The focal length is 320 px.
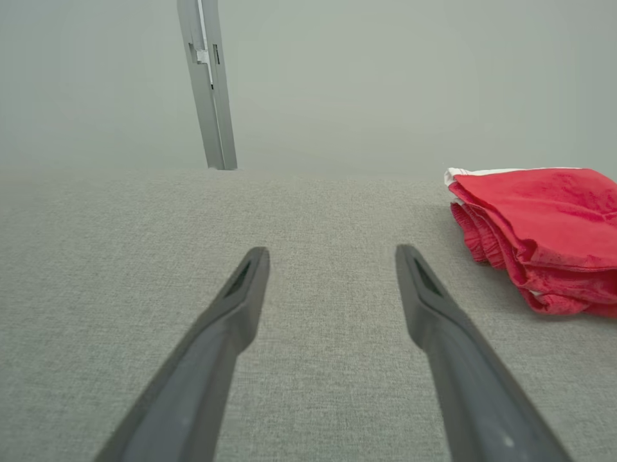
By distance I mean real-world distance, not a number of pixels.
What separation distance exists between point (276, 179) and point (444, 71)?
45.5 centimetres

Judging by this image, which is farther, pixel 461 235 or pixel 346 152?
pixel 346 152

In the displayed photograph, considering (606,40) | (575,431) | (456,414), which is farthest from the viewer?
(606,40)

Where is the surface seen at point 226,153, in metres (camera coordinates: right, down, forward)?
(-0.195, -0.185, 0.755)

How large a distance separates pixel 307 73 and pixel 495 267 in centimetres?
55.5

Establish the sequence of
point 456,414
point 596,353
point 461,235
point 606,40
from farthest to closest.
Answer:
point 606,40
point 461,235
point 596,353
point 456,414

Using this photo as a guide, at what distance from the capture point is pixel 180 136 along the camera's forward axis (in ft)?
2.43

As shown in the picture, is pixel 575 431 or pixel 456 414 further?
pixel 575 431

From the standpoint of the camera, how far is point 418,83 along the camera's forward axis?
636 mm

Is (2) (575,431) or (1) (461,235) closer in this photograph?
(2) (575,431)

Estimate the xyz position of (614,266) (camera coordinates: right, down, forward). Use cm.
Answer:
(20.0, 2.3, 19.4)

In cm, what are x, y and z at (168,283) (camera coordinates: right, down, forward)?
(-10.9, 4.1, 24.8)

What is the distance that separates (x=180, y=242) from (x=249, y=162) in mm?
504

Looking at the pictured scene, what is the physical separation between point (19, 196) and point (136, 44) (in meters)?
0.43

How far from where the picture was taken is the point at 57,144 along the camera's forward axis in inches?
30.45

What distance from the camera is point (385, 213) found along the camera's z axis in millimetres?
340

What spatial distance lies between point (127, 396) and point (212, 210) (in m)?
0.20

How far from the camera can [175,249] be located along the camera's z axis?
282 mm

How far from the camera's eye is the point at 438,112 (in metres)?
0.66

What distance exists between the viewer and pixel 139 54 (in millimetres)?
646

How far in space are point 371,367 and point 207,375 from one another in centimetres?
15.1

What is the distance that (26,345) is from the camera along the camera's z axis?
20.5cm

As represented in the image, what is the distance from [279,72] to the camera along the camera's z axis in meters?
0.65
